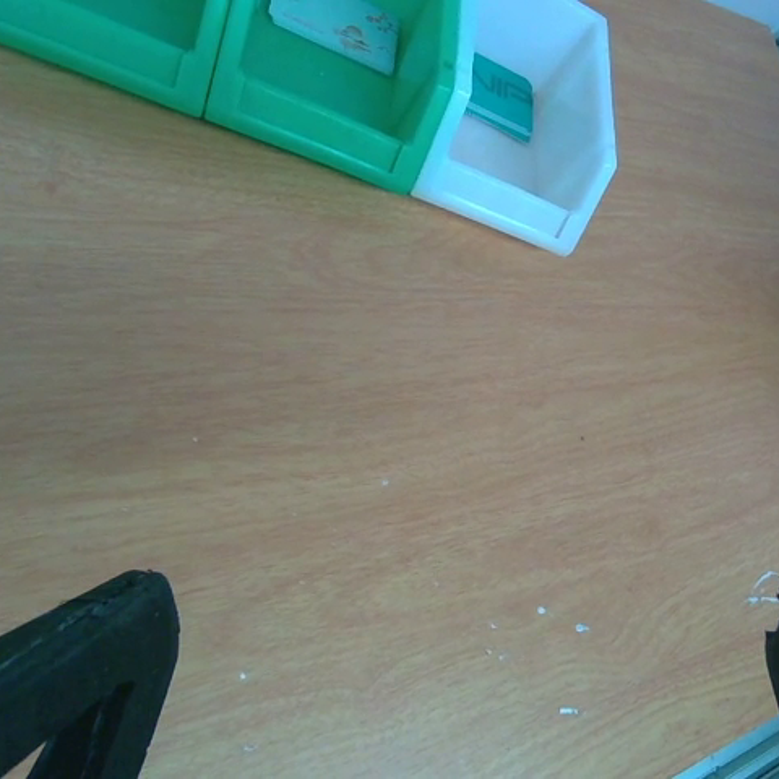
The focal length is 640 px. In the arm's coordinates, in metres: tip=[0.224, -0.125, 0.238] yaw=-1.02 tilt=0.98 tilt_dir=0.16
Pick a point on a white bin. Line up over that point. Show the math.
White bin: pixel (560, 182)
Going straight down, the gripper lands at: (210, 644)
Offset right in the image ≈ 0.178 m
Offset up in the image ≈ 0.311 m
Image right, in the arm's axes = (cos(yaw), sin(yaw)) = (cos(-1.02), sin(-1.02)) = (0.523, -0.852)
Image up, in the arm's axes = (-sin(yaw), cos(yaw)) = (0.852, 0.523)
Move = offset right × image right + offset up × image up = 0.178 × (0.523, -0.852) + 0.311 × (0.852, 0.523) = (0.358, 0.011) m
New position = tip + move = (0.224, -0.125) + (0.358, 0.011) = (0.582, -0.114) m
Distance to move = √(0.358² + 0.011²) = 0.358 m
Already lined up (within 0.02 m)? 0.358 ≥ 0.02, so no
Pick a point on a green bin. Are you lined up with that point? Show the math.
Green bin: pixel (362, 104)
Going straight down, the gripper lands at: (210, 644)
Offset right in the image ≈ 0.038 m
Offset up in the image ≈ 0.341 m
Image right, in the arm's axes = (cos(yaw), sin(yaw)) = (cos(-1.02), sin(-1.02)) = (0.523, -0.852)
Image up, in the arm's axes = (-sin(yaw), cos(yaw)) = (0.852, 0.523)
Move = offset right × image right + offset up × image up = 0.038 × (0.523, -0.852) + 0.341 × (0.852, 0.523) = (0.310, 0.146) m
New position = tip + move = (0.224, -0.125) + (0.310, 0.146) = (0.534, 0.021) m
Distance to move = √(0.310² + 0.146²) = 0.343 m
Lined up (within 0.02 m)? 0.343 ≥ 0.02, so no
